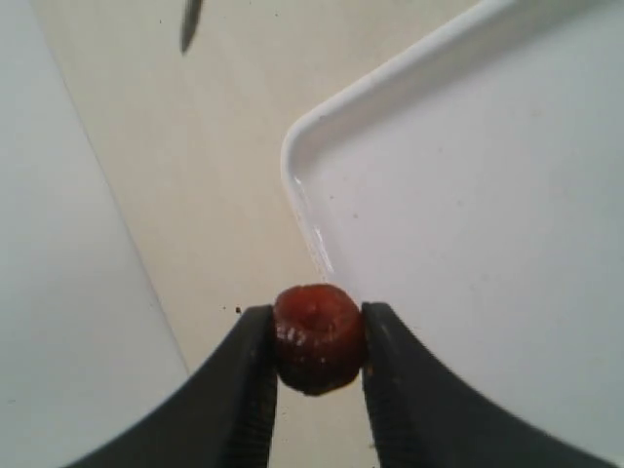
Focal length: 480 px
To bring the white tray at (455, 182) to the middle of the view, should the image content be dragged left or right?
Answer: left
Suppose a robot must pull the white tray at (455, 182), not push it, so it lines up with the image centre. Which side of the white tray at (455, 182) should the gripper hold, right or left?
Answer: left
